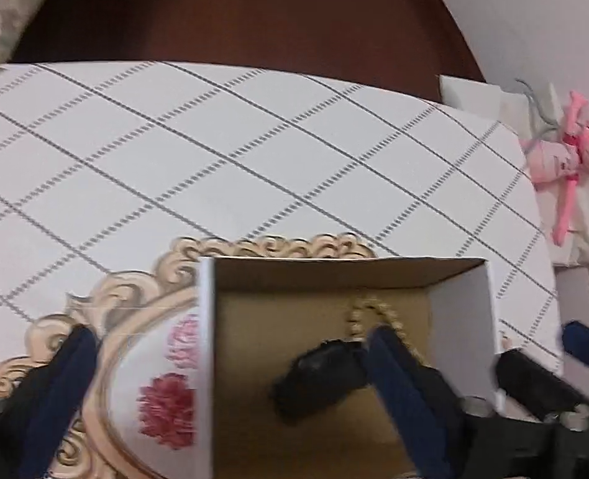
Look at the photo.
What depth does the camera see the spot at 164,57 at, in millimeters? 816 mm
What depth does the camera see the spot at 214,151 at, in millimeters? 272 mm
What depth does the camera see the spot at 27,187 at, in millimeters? 222 mm
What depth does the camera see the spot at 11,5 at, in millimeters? 277 mm
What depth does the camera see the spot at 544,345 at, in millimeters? 309 mm
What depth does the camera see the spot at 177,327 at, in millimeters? 227 mm
